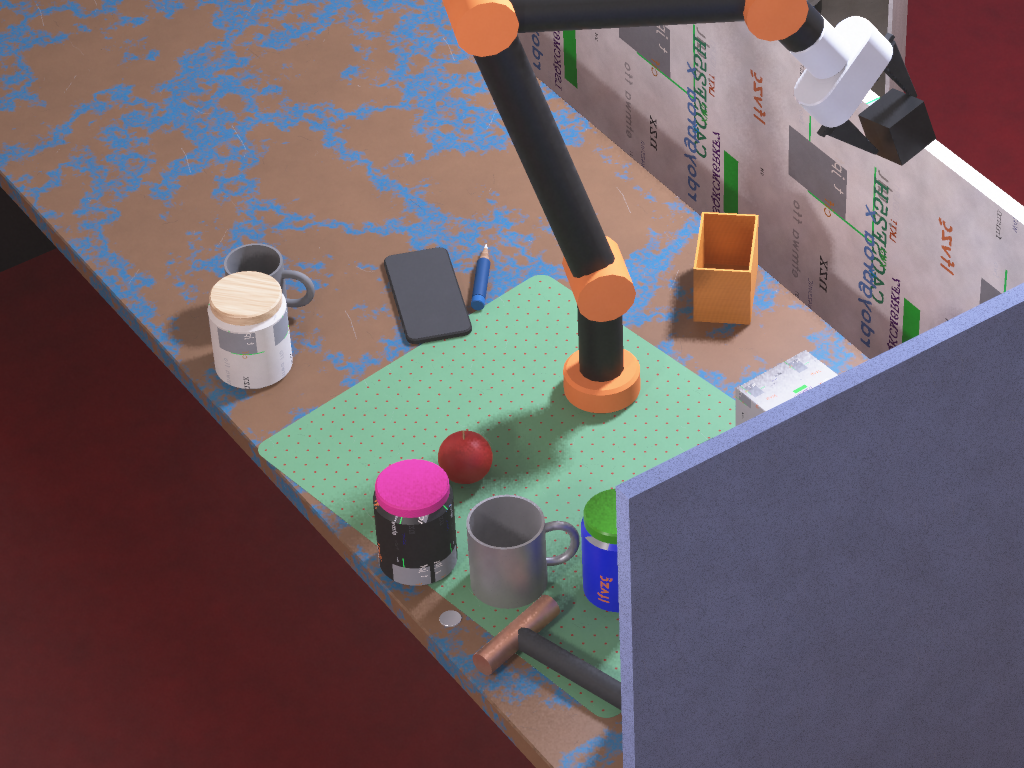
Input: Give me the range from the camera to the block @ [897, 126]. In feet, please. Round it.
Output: ~12 feet
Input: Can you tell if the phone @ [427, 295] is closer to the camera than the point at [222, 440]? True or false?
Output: true
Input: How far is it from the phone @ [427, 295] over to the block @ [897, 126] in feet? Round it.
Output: ~2 feet
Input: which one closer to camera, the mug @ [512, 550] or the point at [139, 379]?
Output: the mug @ [512, 550]
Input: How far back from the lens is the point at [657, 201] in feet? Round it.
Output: ~13 feet
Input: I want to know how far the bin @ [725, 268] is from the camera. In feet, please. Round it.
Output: ~13 feet
